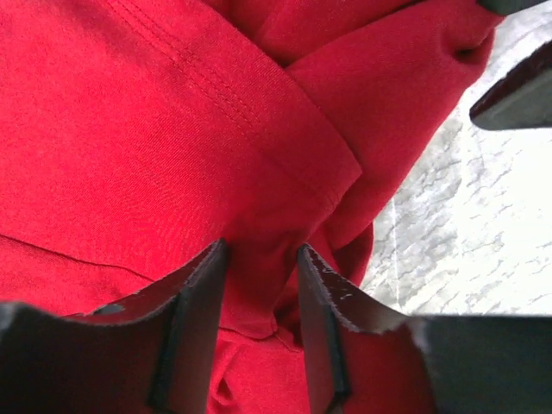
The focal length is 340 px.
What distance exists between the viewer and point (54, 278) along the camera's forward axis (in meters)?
0.178

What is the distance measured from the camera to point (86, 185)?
0.153 meters

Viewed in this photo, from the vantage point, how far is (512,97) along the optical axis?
0.096 m

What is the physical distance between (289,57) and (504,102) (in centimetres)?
7.4

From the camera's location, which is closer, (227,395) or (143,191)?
(143,191)

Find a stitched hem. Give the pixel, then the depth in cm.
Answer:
(234, 96), 12.4 cm

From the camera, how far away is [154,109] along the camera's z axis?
13.1 centimetres

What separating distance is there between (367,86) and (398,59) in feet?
0.046

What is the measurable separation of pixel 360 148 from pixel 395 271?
0.326 feet

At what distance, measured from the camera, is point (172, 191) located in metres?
0.143

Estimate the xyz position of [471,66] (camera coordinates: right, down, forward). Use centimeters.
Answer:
(7.6, -5.5, 12.9)

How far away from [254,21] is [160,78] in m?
0.044

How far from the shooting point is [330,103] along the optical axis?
4.99 inches

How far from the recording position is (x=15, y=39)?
13.4 cm

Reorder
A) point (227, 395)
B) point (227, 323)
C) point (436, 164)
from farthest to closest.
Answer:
point (227, 395)
point (436, 164)
point (227, 323)

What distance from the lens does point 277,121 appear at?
127 millimetres

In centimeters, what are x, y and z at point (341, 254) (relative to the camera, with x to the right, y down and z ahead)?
(3.5, 2.3, 17.6)

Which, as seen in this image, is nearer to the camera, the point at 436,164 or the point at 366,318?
the point at 366,318
